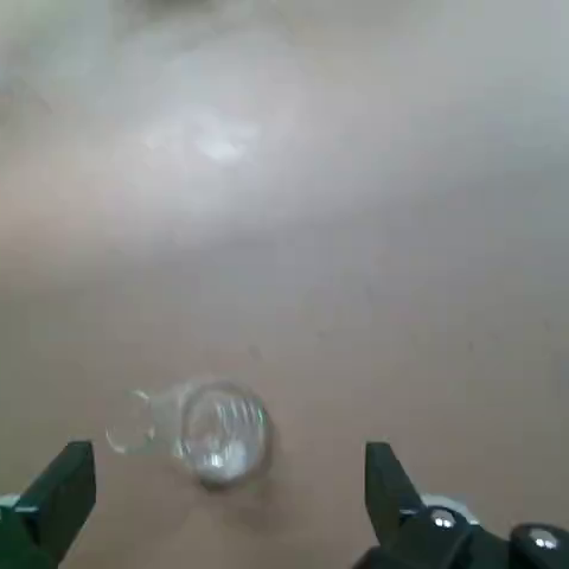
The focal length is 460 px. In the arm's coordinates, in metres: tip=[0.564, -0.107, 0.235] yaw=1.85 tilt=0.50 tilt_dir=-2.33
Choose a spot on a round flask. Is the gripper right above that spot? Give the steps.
Round flask: at (223, 433)
Where the gripper would land: (328, 439)
Gap right in the picture ≈ -0.091 m
Gap up in the picture ≈ 0.006 m
Picture right, in the arm's axes = (cos(yaw), sin(yaw)) = (cos(1.85), sin(1.85)) = (-0.276, 0.961)
Picture up, in the arm's axes = (-sin(yaw), cos(yaw)) = (-0.961, -0.276)
Move = gap right * picture right + gap up * picture up = -0.091 * (-0.276, 0.961) + 0.006 * (-0.961, -0.276) = (0.019, -0.089) m
Goal = tip + move = (0.564, -0.107) + (0.019, -0.089) = (0.583, -0.196) m
Length of the move = sqrt(0.019^2 + (-0.089)^2) = 0.091 m
Lined up (within 0.02 m)? 0.091 >= 0.02, so no
